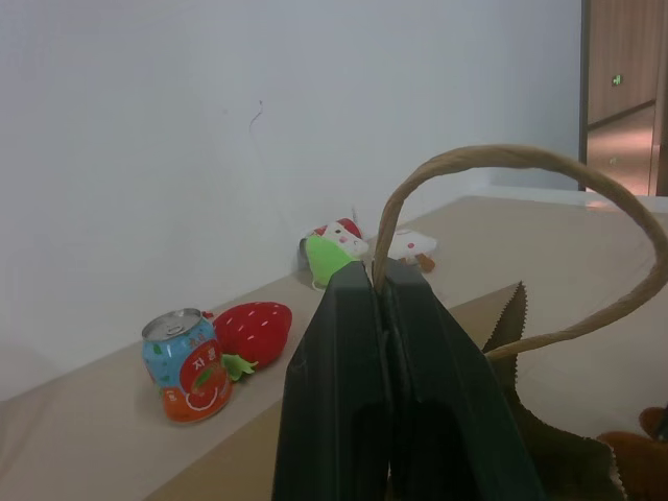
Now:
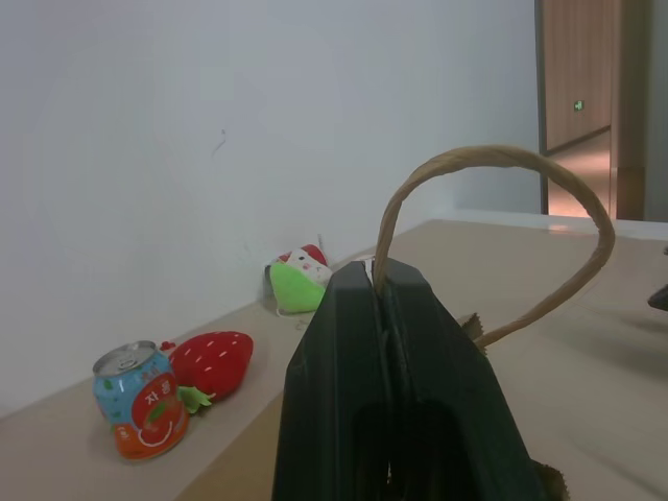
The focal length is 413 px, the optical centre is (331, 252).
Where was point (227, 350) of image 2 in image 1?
[268, 320]
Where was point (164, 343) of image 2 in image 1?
[203, 313]
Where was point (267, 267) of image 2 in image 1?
[302, 240]
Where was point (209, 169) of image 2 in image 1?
[246, 141]
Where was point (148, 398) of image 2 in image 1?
[195, 363]
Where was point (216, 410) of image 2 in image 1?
[258, 378]
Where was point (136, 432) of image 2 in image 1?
[184, 396]
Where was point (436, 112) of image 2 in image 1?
[474, 84]
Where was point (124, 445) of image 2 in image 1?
[172, 408]
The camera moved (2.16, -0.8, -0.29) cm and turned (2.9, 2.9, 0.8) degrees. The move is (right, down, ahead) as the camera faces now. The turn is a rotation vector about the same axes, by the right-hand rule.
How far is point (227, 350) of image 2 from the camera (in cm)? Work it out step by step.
Same point in image 1: (268, 320)
Lens distortion: small
Without the rotation = (268, 320) rotated by (-2.9, -2.9, -0.8) degrees = (247, 343)
Disparity in x = 247 - 227 = 20 px
Pixels from centre = 247 - 331 = -84 px
Depth = (focal length * move right - pixels from centre * move ahead) / disparity = (413 * 2.16 - (-84) * (-0.29)) / 20 = (892.08 - 24.36) / 20 = 867.72 / 20 = 43.4 cm
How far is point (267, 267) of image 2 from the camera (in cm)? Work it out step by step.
Same point in image 1: (302, 240)
Lens distortion: small
Without the rotation = (302, 240) rotated by (-2.9, -2.9, -0.8) degrees = (281, 261)
Disparity in x = 281 - 267 = 14 px
Pixels from centre = 281 - 331 = -50 px
Depth = (focal length * move right - pixels from centre * move ahead) / disparity = (413 * 2.16 - (-50) * (-0.29)) / 14 = (892.08 - 14.5) / 14 = 877.58 / 14 = 62.7 cm
